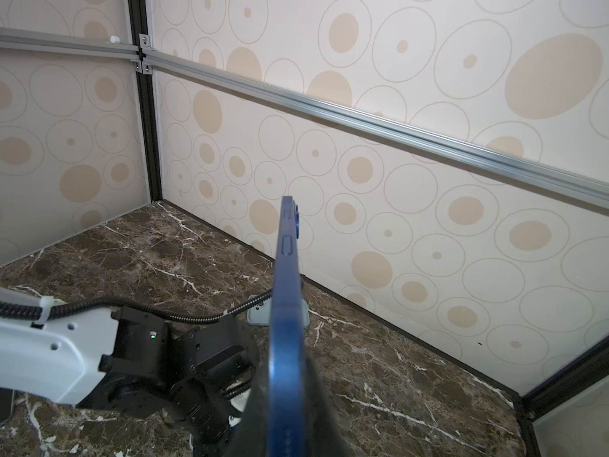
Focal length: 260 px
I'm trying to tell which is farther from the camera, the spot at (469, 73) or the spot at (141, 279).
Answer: the spot at (141, 279)
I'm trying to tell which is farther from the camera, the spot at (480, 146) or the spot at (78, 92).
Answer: the spot at (78, 92)
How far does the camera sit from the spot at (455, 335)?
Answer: 64.8 cm
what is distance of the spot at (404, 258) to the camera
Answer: 62.8 cm
